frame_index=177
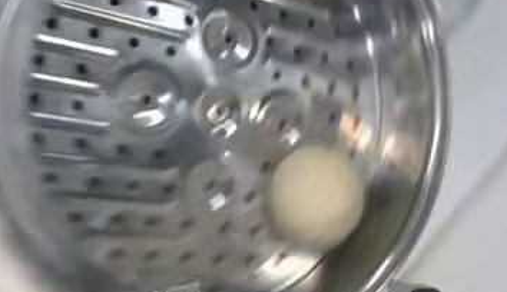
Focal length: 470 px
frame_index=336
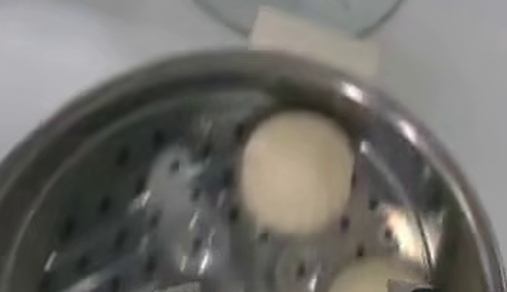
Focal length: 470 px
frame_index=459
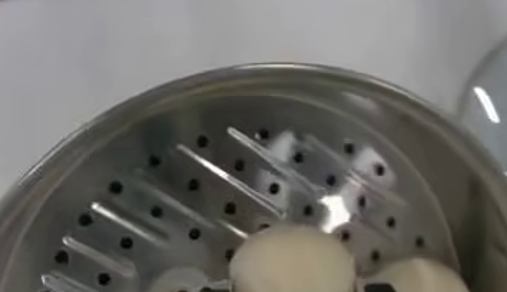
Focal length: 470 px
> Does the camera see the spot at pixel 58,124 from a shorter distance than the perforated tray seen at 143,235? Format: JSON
{"answer": false}
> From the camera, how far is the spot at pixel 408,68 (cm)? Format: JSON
{"answer_cm": 46.1}
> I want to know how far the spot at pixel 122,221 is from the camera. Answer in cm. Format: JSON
{"answer_cm": 25.4}
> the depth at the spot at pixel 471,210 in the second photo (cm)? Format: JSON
{"answer_cm": 26.9}
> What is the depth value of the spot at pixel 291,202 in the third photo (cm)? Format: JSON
{"answer_cm": 27.9}
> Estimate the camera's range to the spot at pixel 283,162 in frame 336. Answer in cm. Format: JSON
{"answer_cm": 29.3}
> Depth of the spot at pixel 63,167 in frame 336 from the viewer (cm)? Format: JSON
{"answer_cm": 28.6}
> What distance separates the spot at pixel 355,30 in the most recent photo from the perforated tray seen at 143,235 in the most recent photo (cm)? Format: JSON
{"answer_cm": 29.3}
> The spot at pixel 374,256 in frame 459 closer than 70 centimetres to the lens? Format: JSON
{"answer": true}
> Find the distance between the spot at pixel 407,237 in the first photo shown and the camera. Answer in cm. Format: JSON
{"answer_cm": 32.2}
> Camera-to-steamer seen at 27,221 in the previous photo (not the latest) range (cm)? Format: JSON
{"answer_cm": 28.1}
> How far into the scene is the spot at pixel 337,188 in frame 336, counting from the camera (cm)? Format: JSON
{"answer_cm": 29.7}
